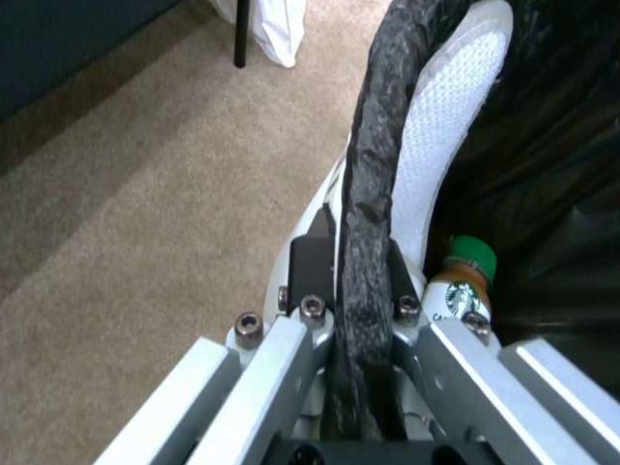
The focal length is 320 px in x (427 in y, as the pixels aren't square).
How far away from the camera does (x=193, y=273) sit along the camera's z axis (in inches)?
18.75

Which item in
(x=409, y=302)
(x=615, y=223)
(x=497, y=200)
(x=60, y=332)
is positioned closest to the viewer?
(x=409, y=302)

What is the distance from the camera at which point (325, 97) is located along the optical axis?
2.379ft

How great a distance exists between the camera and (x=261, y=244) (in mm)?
529

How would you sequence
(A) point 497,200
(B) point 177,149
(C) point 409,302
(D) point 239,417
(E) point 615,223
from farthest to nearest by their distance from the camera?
1. (B) point 177,149
2. (A) point 497,200
3. (E) point 615,223
4. (C) point 409,302
5. (D) point 239,417

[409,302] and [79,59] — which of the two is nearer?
[409,302]

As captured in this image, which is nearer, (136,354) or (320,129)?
(136,354)

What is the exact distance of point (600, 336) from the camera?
0.212 metres

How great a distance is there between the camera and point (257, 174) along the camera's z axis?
583 mm

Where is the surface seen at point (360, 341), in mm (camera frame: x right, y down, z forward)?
(14, 23, 90)

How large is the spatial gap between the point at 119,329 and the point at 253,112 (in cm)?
38.3

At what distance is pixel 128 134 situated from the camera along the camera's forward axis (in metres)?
0.539

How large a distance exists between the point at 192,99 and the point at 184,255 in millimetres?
255

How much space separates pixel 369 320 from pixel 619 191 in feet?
0.672

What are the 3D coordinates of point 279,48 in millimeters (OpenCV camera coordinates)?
(-64, -296, 678)

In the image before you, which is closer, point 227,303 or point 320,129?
point 227,303

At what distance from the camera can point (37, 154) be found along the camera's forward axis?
48.0cm

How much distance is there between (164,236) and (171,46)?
342 millimetres

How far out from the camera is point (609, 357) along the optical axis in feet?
0.677

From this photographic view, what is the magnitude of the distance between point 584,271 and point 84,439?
496 mm

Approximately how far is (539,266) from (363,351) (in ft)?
0.706

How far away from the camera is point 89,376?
38.6cm

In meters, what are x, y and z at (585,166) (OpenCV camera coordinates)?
(0.175, -0.031, 0.201)
